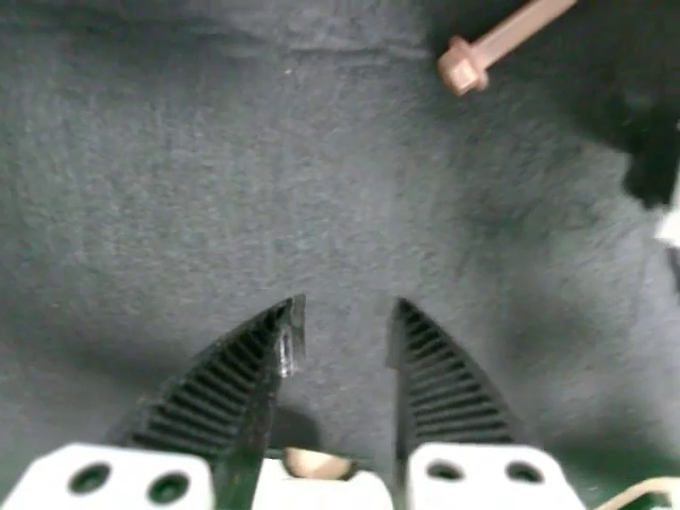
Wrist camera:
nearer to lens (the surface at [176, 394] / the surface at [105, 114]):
surface at [176, 394]
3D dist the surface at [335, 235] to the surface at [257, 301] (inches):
2
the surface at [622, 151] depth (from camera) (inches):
7
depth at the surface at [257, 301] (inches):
9
